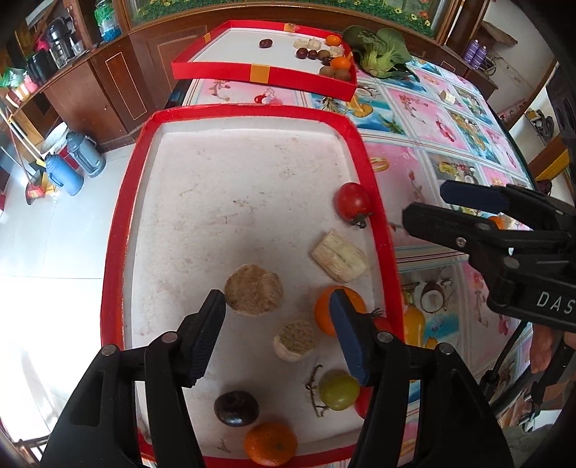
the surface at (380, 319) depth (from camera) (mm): 135
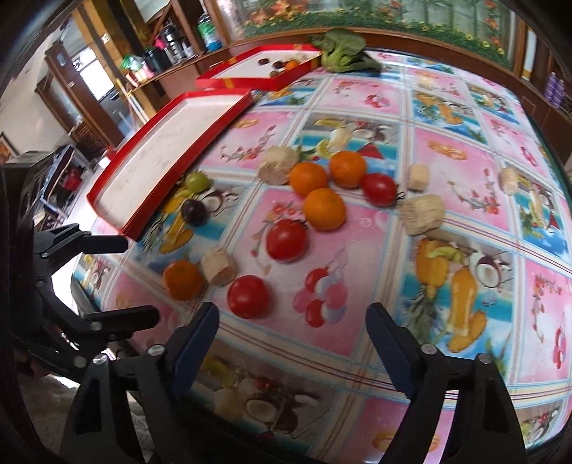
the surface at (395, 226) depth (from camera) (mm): 175
